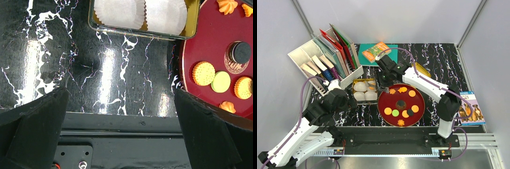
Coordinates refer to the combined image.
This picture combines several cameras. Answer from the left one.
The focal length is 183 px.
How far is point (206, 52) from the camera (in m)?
0.366
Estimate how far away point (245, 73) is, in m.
0.400
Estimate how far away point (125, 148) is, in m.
0.343
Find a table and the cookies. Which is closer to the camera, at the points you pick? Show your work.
Table: pixel (44, 48), depth ≈ 28.6 cm
Cookies: pixel (203, 73), depth ≈ 35.5 cm
Comparison: 28.6 < 35.5
Closer to the camera: table
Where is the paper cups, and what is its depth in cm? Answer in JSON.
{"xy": [116, 1], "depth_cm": 30.1}
